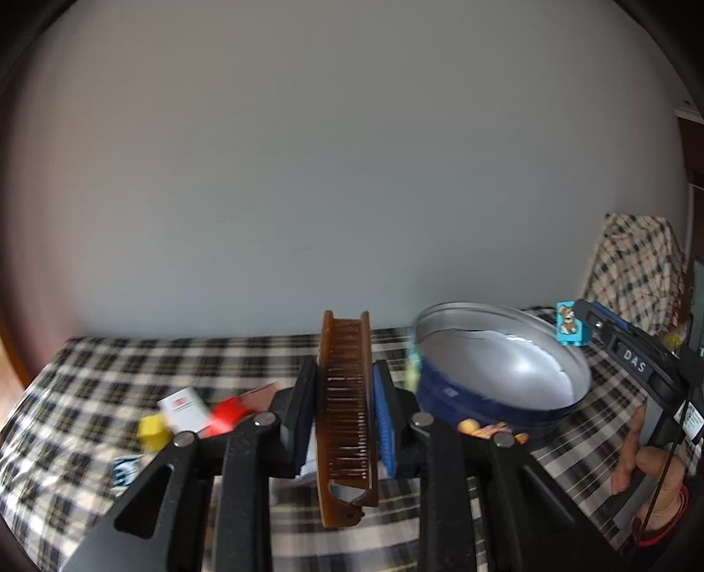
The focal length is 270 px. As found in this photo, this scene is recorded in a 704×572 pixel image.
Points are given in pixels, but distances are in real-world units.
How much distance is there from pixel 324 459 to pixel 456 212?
1.421ft

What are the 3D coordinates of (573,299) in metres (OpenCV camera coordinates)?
(0.685, -0.007, 0.588)

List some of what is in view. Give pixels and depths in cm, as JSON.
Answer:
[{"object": "white box", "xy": [182, 406], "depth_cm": 22.0}, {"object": "yellow block", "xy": [152, 429], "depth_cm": 18.7}, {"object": "brown comb", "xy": [347, 409], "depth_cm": 10.5}, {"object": "checked bed", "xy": [131, 365], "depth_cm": 29.8}]

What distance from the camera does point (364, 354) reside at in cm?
12.7

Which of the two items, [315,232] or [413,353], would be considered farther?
[315,232]

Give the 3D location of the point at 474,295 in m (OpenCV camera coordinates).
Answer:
(0.258, -0.011, 0.488)

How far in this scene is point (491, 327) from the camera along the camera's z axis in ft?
1.366

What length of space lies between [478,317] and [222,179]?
46.0 centimetres

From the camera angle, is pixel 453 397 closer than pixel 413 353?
Yes

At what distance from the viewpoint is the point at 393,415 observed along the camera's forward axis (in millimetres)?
81

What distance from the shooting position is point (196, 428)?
19.6 centimetres

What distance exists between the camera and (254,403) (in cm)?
25.2

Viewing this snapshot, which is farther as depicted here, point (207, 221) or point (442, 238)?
point (442, 238)

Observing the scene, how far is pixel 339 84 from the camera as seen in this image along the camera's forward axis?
0.977ft

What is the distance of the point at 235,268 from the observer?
38.0 cm

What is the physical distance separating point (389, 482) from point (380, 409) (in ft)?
0.519

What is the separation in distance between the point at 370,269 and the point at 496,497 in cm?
38.7

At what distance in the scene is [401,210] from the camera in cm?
39.5
